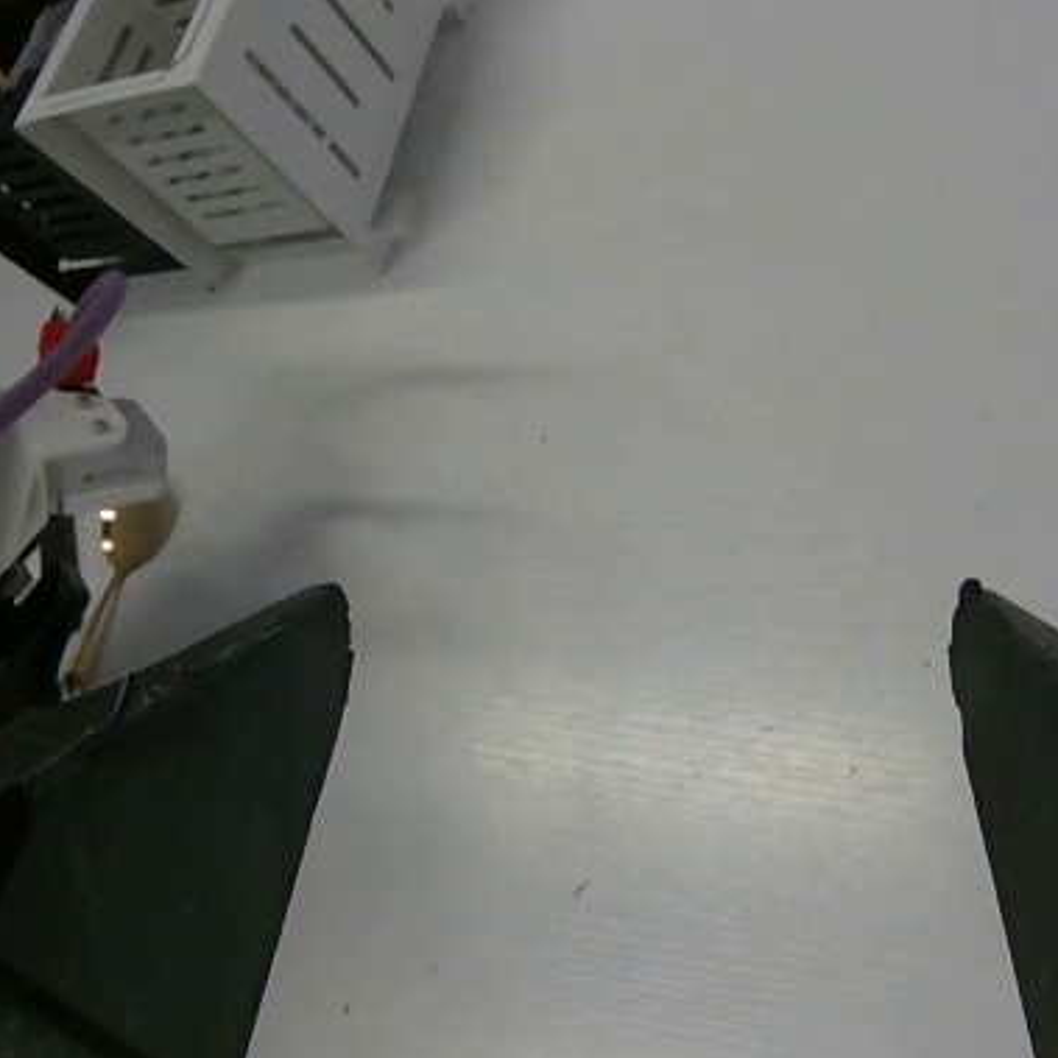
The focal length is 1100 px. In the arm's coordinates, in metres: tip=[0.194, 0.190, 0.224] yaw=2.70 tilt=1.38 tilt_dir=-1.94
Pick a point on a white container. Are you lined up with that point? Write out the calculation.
White container: at (230, 110)
Where the gripper would land if it went straight down: (950, 860)
Error right in the picture ~ -0.241 m
Error up in the picture ~ 0.292 m
Picture right, in the arm's axes = (cos(yaw), sin(yaw)) = (cos(2.70), sin(2.70)) = (-0.904, 0.427)
Picture up, in the arm's axes = (-sin(yaw), cos(yaw)) = (-0.427, -0.904)
Move = error right * picture right + error up * picture up = -0.241 * (-0.904, 0.427) + 0.292 * (-0.427, -0.904) = (0.093, -0.367) m
New position = tip + move = (0.194, 0.190) + (0.093, -0.367) = (0.287, -0.177) m
Length of the move = sqrt(0.093**2 + (-0.367)**2) = 0.379 m
Lined up (within 0.02 m)? 0.379 >= 0.02, so no
